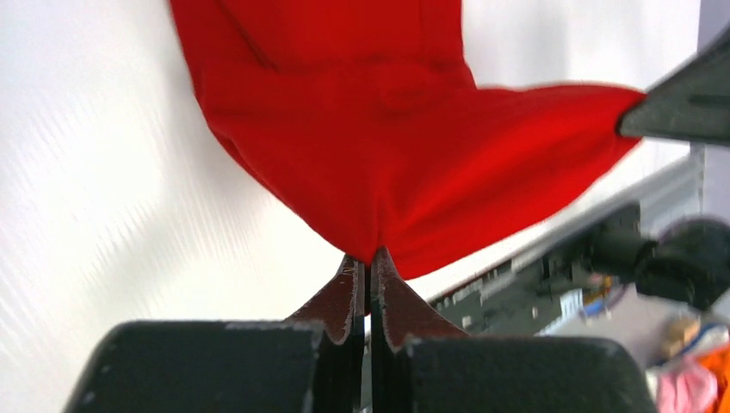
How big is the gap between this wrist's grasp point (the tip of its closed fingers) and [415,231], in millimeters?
23

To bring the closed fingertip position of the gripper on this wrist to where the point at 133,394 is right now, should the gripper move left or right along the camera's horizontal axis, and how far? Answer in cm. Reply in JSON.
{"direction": "left", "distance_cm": 1.8}

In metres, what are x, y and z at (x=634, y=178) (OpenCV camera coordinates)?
(0.370, -0.044, 0.517)

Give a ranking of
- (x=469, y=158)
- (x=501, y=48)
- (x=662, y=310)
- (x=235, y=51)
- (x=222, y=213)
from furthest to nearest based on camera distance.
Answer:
1. (x=662, y=310)
2. (x=501, y=48)
3. (x=222, y=213)
4. (x=235, y=51)
5. (x=469, y=158)

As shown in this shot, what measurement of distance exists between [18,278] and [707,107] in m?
0.405

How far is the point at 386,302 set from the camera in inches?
3.52

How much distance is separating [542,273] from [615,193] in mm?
165

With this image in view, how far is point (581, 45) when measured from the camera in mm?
411

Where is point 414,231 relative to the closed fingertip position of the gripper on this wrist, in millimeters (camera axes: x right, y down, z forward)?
(19, -8, 7)

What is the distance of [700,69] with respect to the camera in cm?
20.1

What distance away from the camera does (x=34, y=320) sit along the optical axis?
0.220m

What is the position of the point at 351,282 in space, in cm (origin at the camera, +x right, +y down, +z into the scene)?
(-0.5, 2.0, 10.1)

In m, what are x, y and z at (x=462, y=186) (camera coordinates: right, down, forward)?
(0.039, -0.010, 0.161)

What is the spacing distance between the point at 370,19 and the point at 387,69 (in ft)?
0.132

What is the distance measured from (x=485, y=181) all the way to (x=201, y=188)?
0.609 ft

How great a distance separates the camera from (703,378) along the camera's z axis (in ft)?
1.953

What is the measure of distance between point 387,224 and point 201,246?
172 millimetres

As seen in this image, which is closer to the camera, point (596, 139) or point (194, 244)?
point (596, 139)

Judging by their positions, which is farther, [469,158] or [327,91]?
[327,91]

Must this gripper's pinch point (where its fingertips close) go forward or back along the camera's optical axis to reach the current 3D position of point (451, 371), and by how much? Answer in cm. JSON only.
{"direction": "back", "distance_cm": 11.7}

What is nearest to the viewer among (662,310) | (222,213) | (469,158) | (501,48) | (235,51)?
(469,158)

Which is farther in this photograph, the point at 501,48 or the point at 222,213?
the point at 501,48

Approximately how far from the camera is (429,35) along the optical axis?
0.979 ft

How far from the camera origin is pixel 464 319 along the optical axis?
39.9 centimetres

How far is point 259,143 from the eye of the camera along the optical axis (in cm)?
19.6

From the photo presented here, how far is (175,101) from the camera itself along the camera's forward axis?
234 millimetres

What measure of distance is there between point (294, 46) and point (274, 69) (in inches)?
0.82
